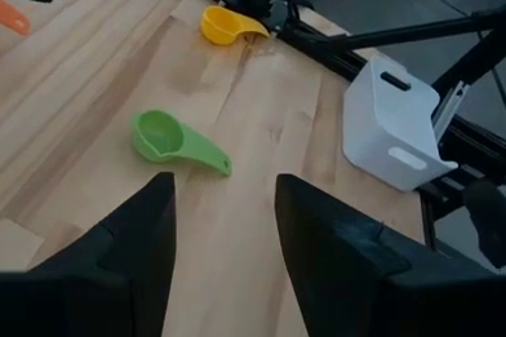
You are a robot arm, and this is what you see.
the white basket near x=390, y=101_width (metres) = 0.20
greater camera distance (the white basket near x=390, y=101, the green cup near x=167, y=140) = white basket
